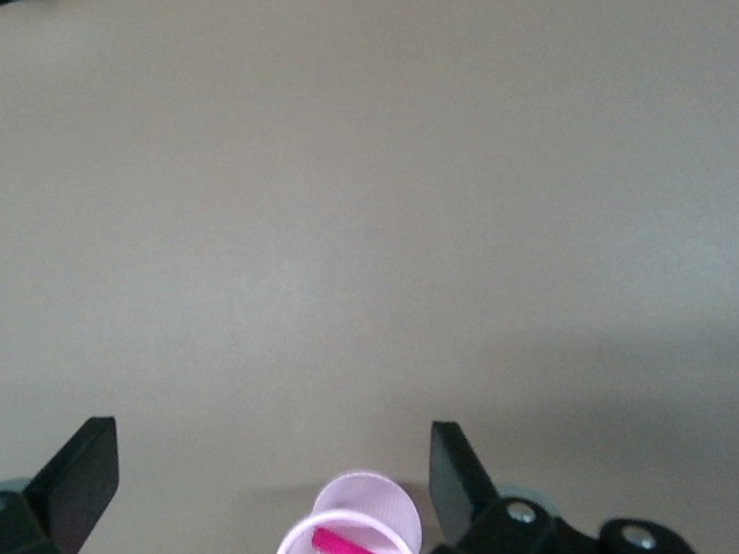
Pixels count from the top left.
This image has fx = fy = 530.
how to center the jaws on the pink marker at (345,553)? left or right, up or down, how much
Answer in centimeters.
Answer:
Right: 3.4 cm, down: 14.7 cm.
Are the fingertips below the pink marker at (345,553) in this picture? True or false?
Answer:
False.
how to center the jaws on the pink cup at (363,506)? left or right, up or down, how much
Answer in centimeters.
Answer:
Right: 4.5 cm, down: 11.4 cm.
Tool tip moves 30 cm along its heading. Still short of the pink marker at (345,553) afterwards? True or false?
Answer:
False.
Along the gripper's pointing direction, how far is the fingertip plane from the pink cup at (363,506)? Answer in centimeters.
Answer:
About 16.1 cm.
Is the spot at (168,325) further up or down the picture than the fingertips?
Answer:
Up.
